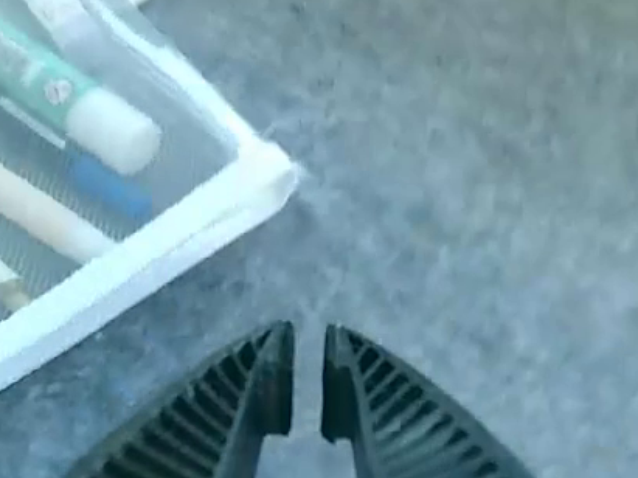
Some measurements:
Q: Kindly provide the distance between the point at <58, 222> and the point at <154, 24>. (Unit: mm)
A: Around 91 millimetres, point to point.
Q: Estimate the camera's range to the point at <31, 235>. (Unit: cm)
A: I'd estimate 21.7 centimetres.
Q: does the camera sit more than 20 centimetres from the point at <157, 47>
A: yes
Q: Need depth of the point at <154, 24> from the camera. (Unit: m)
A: That's 0.265 metres.
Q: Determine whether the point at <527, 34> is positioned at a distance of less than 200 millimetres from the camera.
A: no
